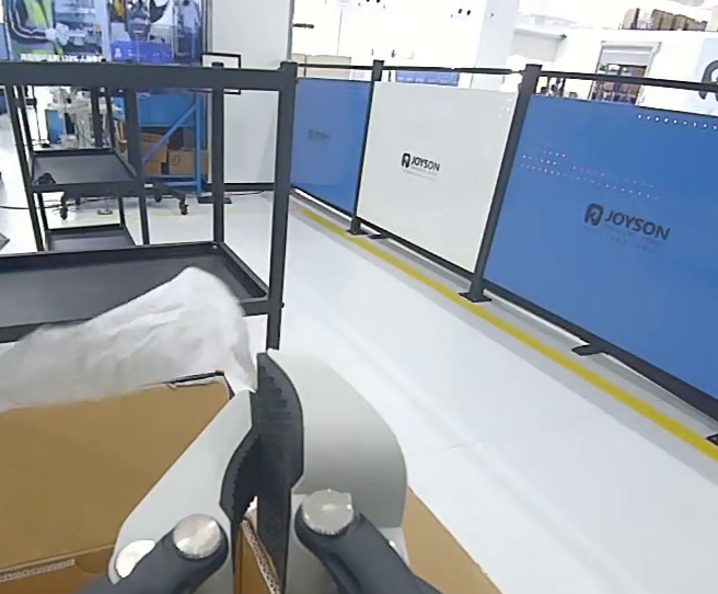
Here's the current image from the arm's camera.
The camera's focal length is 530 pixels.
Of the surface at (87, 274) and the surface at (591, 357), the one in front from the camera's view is the surface at (87, 274).
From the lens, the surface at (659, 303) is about 231 cm away.
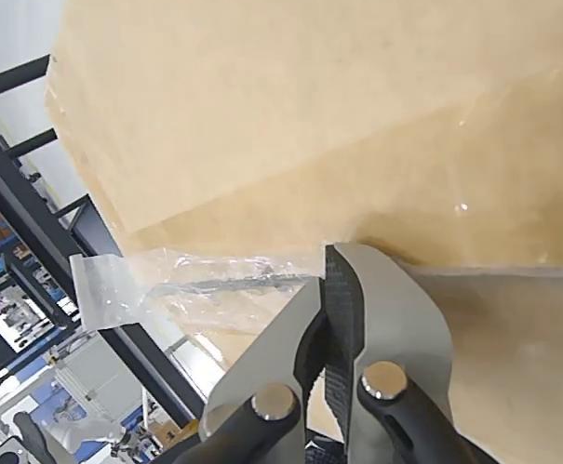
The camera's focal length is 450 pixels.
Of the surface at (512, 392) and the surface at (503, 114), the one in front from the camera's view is the surface at (503, 114).
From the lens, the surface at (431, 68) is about 8 cm away.
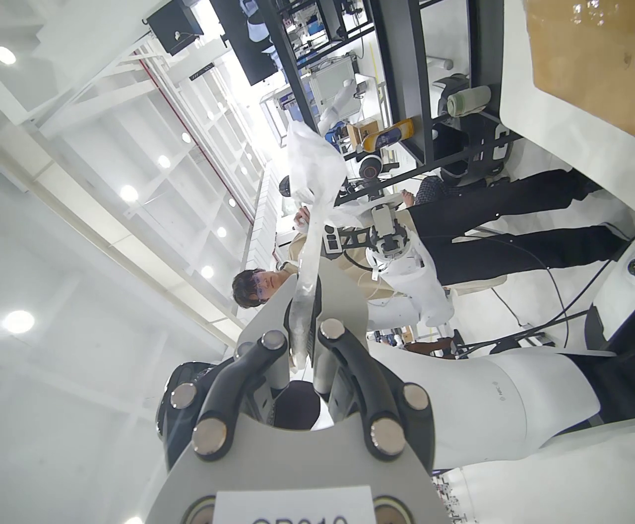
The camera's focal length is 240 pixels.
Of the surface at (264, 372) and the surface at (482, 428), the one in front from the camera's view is the surface at (264, 372).
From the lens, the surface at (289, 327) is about 10 cm away.
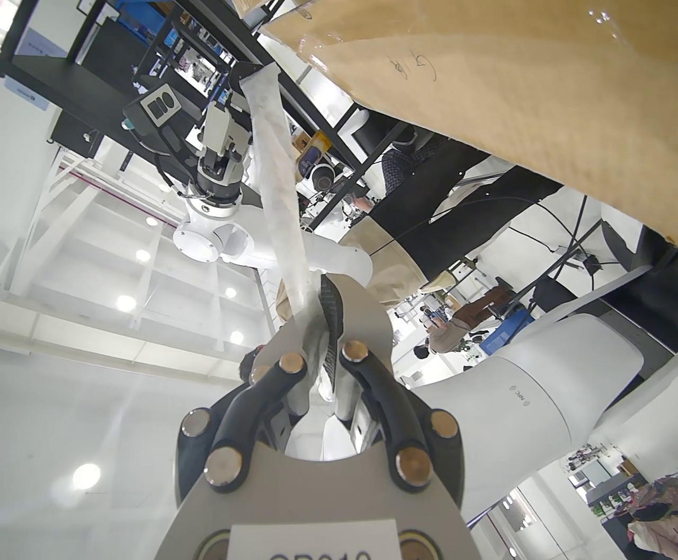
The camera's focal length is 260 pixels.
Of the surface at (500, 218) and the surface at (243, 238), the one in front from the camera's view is the surface at (243, 238).
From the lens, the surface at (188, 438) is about 7 cm away.
